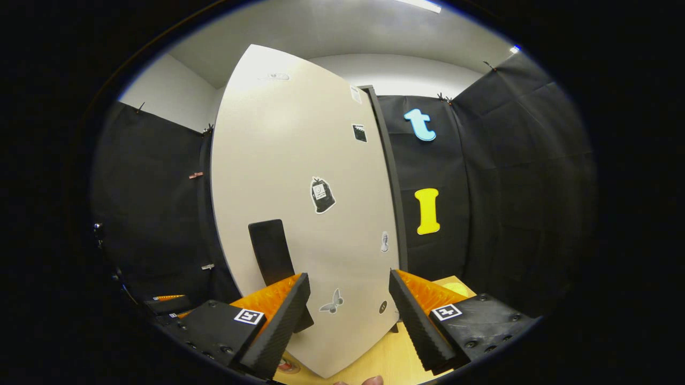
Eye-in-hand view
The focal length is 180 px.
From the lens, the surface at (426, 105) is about 903 mm away.
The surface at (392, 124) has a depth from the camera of 897 mm.
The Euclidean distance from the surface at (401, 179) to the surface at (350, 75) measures 995 mm.
